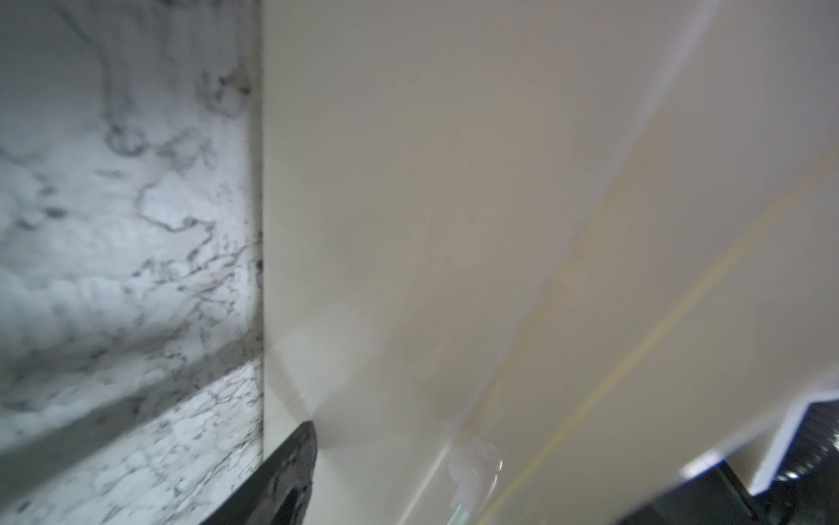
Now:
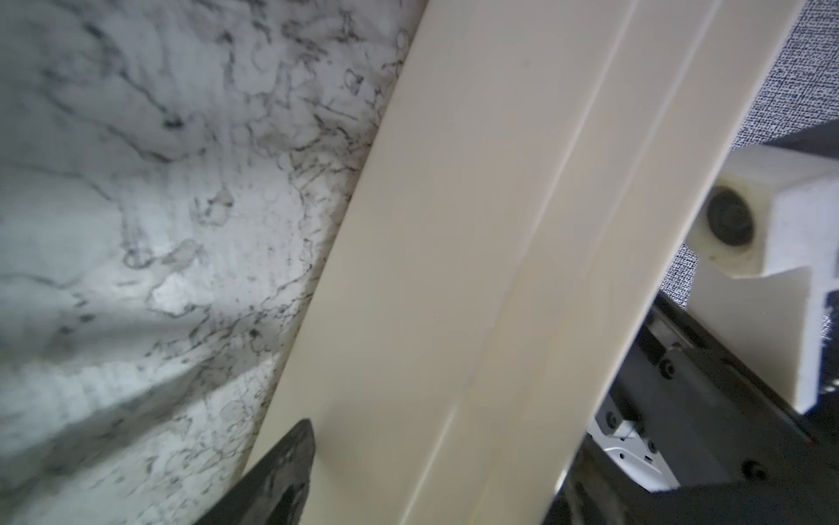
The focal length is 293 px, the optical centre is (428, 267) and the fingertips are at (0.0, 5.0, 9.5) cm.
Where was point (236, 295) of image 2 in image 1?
[243, 216]
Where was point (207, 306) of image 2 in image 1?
[211, 224]
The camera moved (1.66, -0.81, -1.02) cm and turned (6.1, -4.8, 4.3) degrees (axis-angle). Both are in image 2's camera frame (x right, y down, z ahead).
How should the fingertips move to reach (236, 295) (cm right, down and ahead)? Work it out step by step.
Same point in image 1: (243, 216)
Lens distortion: small
Without the rotation = (243, 216) rotated by (-6.1, 4.8, -4.3) degrees = (275, 262)
Shift in x = 275 - 236 = 39 px
Pixels from centre = 275 - 428 = -153 px
Depth = (focal length × move right - pixels from centre × move ahead) / shift = (293 × 1.66 - (-153) × (-1.02)) / 39 = (486.38 - 156.06) / 39 = 330.32 / 39 = 8.5 cm
Right of the camera = (x - centre x) × depth / focal length = (236 - 428) × 8.5 / 293 = -5.6 cm
Down from the camera = (y - centre y) × depth / focal length = (295 - 267) × 8.5 / 293 = 0.8 cm
From the fingertips = (right, down, depth) - fingertips = (-5.6, 0.8, 8.5) - (0.0, 5.0, 9.5) = (-5.6, -4.2, -1.0) cm
Would the fingertips close on that exact spot? no
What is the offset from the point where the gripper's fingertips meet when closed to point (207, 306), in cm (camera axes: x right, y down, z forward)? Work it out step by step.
Same point in image 1: (211, 224)
Lens distortion: small
Without the rotation = (211, 224) rotated by (-6.1, 4.8, -4.3) degrees = (247, 271)
Shift in x = 247 - 207 = 40 px
Pixels from centre = 247 - 428 = -181 px
Depth = (focal length × move right - pixels from centre × move ahead) / shift = (293 × 1.66 - (-181) × (-1.02)) / 40 = (486.38 - 184.62) / 40 = 301.76 / 40 = 7.5 cm
Right of the camera = (x - centre x) × depth / focal length = (207 - 428) × 7.5 / 293 = -5.7 cm
Down from the camera = (y - centre y) × depth / focal length = (306 - 267) × 7.5 / 293 = 1.0 cm
From the fingertips = (right, down, depth) - fingertips = (-5.7, 1.0, 7.5) - (0.0, 5.0, 9.5) = (-5.7, -4.0, -2.0) cm
Would the fingertips close on that exact spot? no
